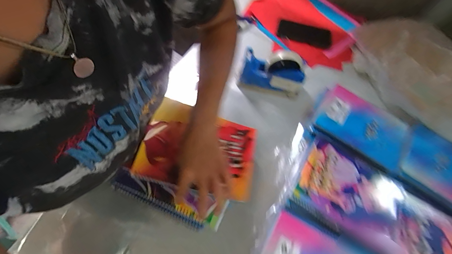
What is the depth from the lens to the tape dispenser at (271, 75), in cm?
51.2
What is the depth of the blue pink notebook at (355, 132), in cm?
49.6
